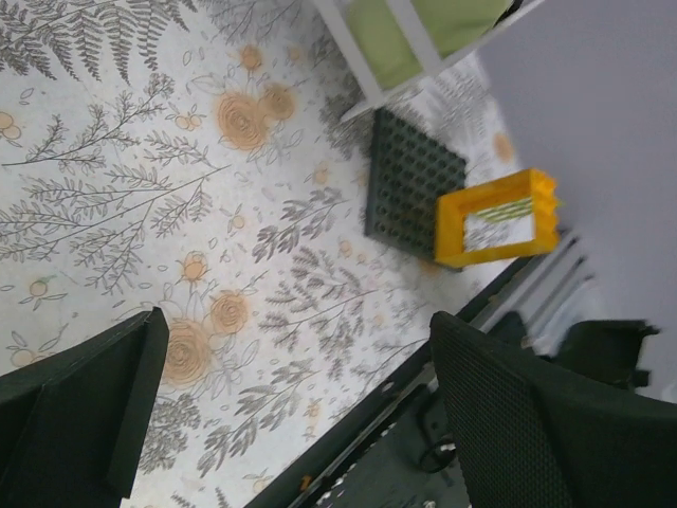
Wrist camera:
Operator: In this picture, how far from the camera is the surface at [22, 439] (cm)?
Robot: 7 cm.
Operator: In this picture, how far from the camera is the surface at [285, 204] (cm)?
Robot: 35 cm.
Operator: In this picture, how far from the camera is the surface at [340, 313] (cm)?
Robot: 36 cm.
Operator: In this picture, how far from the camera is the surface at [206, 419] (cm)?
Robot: 28 cm.
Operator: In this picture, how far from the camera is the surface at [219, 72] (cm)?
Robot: 33 cm.
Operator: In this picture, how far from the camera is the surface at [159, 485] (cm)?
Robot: 25 cm.
